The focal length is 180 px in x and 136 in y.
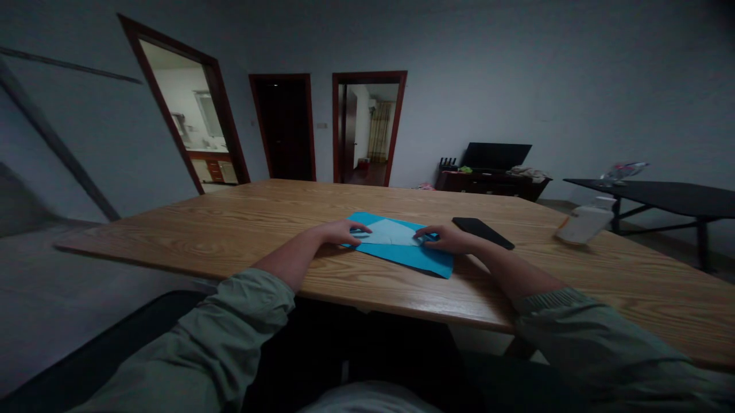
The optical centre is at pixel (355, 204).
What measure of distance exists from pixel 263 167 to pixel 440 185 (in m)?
2.662

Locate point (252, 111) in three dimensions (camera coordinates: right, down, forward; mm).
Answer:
(-1340, -1601, 2325)

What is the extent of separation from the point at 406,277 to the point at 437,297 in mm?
58

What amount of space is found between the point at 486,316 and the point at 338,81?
2827mm

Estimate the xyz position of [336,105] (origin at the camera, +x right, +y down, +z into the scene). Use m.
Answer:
(-0.233, -1.587, 2.187)

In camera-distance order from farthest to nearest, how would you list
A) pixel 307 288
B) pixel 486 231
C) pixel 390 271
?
pixel 486 231, pixel 390 271, pixel 307 288

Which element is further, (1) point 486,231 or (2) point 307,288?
(1) point 486,231

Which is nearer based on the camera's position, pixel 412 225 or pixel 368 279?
pixel 368 279

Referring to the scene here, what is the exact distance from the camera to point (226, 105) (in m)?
1.976

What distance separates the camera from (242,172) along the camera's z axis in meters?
2.433

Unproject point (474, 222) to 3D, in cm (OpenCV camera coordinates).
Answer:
(35.7, 7.3, 54.0)

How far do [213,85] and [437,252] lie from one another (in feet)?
9.156

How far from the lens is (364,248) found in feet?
1.319

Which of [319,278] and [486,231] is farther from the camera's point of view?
[486,231]

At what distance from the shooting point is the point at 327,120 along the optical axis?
90.01 inches

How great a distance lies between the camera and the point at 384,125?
5.515 metres

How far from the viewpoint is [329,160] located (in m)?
2.602

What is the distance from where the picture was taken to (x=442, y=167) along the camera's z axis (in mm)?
2335

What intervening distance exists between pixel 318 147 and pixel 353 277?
2.538m

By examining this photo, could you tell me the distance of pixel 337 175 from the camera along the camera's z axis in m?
2.811

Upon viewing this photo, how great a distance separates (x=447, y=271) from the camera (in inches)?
13.07

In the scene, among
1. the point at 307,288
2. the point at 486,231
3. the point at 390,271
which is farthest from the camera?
the point at 486,231

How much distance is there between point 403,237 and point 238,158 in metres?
2.634
